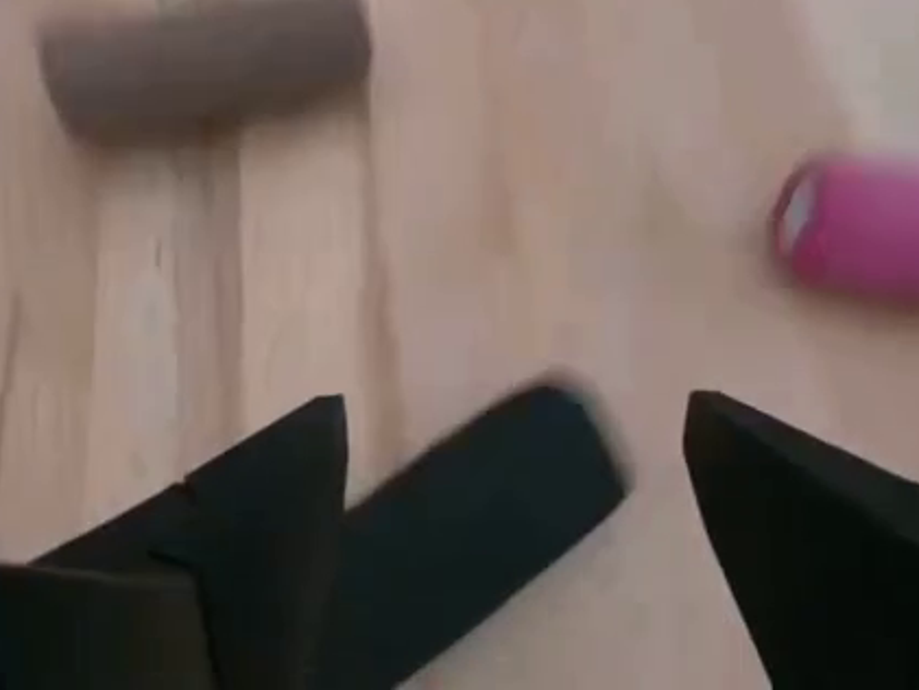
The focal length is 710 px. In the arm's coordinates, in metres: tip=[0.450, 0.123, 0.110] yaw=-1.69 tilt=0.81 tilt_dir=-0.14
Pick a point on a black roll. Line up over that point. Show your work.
Black roll: at (476, 512)
Going straight down, the gripper lands at: (481, 506)
Error right in the picture ≈ -0.001 m
Error up in the picture ≈ -0.001 m
Picture right, in the arm's axes = (cos(yaw), sin(yaw)) = (cos(-1.69), sin(-1.69)) = (-0.119, -0.993)
Picture up, in the arm's axes = (-sin(yaw), cos(yaw)) = (0.993, -0.119)
Move = error right * picture right + error up * picture up = -0.001 * (-0.119, -0.993) + (-0.001) * (0.993, -0.119) = (-0.001, 0.001) m
Target = tip + move = (0.450, 0.123) + (-0.001, 0.001) = (0.449, 0.124) m
Distance to move = sqrt((-0.001)^2 + 0.001^2) = 0.001 m
Lined up already (within 0.02 m)? 0.001 < 0.02, so yes
